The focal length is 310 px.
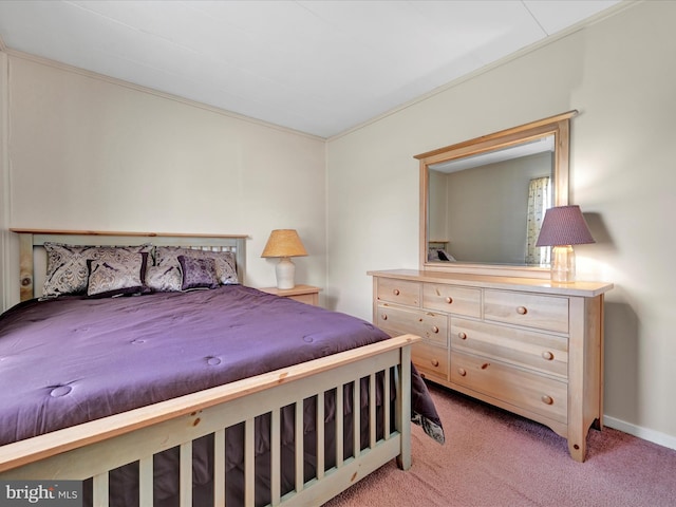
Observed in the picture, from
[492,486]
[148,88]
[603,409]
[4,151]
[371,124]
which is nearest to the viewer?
[492,486]

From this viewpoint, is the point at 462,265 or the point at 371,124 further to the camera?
the point at 371,124

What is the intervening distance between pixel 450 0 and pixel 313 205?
98.4 inches

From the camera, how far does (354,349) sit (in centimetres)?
135

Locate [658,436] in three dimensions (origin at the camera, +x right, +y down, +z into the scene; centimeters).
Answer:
(174, 99, 169)

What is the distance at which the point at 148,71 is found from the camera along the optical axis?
2488mm

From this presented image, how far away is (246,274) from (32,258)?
1677 mm

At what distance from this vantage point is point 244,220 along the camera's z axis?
3.37 meters

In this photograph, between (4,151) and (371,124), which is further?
(371,124)

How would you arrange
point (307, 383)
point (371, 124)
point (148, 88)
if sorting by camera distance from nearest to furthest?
point (307, 383) → point (148, 88) → point (371, 124)

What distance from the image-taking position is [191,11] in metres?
1.86

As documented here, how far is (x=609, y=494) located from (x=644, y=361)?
2.63ft

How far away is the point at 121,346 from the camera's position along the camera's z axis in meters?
1.17

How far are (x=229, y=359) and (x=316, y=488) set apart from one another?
0.60m

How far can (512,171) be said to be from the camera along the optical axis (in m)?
2.27

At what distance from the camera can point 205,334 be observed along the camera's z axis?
1.34 meters

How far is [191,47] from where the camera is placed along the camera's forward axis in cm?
219

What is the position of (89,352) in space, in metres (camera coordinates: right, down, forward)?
(-0.88, 0.35, 1.10)

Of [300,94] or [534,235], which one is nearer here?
[534,235]

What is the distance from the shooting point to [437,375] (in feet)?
7.20

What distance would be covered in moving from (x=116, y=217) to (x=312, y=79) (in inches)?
79.2

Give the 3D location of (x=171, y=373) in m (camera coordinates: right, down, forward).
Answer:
(-0.51, 0.37, 0.96)

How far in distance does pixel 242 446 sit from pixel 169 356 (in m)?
0.39
